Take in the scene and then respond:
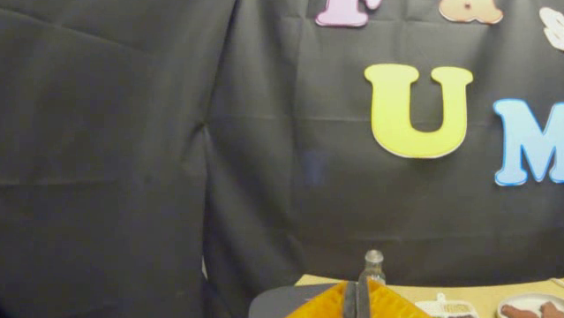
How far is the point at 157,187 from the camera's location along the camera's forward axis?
0.81 meters

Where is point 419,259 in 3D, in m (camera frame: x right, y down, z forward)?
(0.412, 0.375, 0.768)

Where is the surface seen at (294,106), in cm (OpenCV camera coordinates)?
(3.8, -19.8, 93.0)

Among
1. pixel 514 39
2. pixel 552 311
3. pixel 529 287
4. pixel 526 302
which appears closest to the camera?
pixel 552 311

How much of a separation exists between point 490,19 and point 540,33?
0.744 feet

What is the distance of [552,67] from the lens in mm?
599

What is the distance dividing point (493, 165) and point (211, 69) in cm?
105.4

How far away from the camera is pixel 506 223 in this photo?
651 millimetres

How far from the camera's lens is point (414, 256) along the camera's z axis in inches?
30.52

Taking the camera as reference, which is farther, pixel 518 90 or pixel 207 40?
pixel 207 40

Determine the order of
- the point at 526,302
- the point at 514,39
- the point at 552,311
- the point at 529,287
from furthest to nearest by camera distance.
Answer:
the point at 514,39
the point at 529,287
the point at 526,302
the point at 552,311

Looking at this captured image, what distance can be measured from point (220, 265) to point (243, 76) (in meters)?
0.79

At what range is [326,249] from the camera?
88.6cm

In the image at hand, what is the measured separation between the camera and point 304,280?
890 mm

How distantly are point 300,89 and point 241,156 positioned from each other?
32.6cm

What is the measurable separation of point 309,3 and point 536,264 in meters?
1.35

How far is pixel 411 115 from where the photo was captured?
800 millimetres

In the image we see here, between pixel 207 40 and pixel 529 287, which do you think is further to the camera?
pixel 207 40

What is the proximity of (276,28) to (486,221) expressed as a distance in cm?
107.2

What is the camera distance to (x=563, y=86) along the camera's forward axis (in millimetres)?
581

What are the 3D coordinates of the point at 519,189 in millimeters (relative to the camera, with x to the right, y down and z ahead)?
(715, 130, 639)

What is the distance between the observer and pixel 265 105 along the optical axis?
942mm

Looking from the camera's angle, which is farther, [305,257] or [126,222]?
[305,257]
